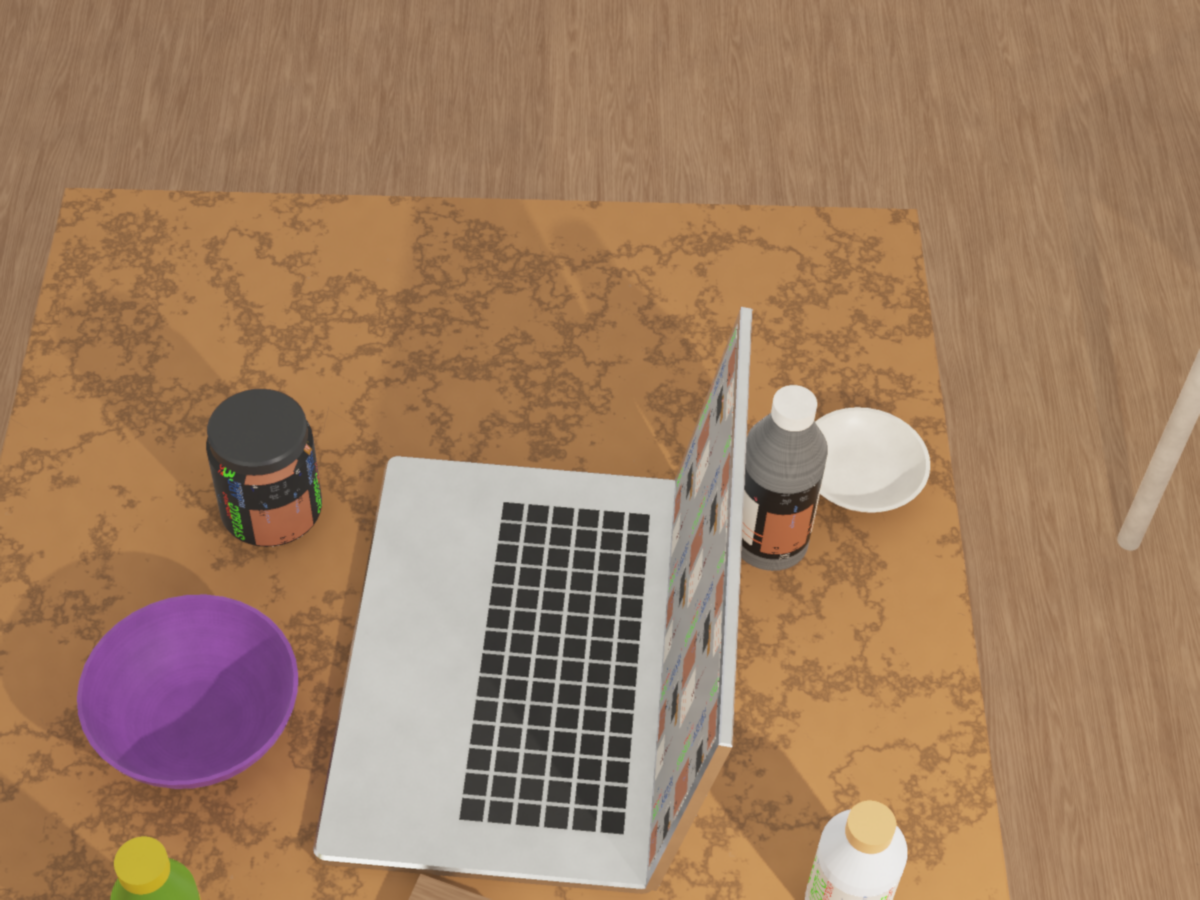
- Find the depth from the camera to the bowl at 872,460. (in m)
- approx. 1.49 metres
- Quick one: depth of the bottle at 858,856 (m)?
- approx. 1.18 metres
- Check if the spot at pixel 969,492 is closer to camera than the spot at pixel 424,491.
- no
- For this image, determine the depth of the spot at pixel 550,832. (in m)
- approx. 1.28 metres
